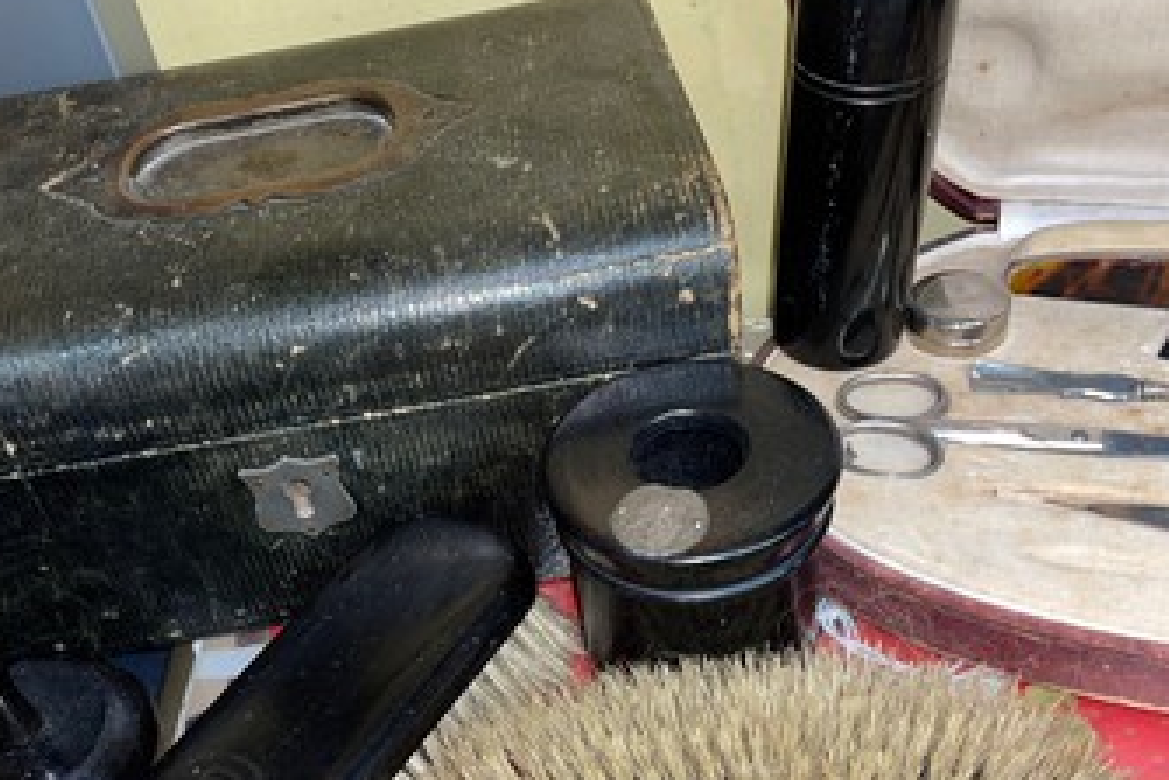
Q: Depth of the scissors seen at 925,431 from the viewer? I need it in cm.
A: It's about 50.3 cm away.
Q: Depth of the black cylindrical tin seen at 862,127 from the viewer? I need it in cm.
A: It's about 47.5 cm away.
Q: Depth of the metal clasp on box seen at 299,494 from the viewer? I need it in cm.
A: It's about 47.0 cm away.
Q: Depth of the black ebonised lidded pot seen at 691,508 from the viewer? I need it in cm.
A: It's about 41.5 cm away.
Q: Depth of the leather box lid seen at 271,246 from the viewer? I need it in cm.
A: It's about 45.0 cm away.
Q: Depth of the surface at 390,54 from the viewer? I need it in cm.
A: It's about 51.5 cm away.
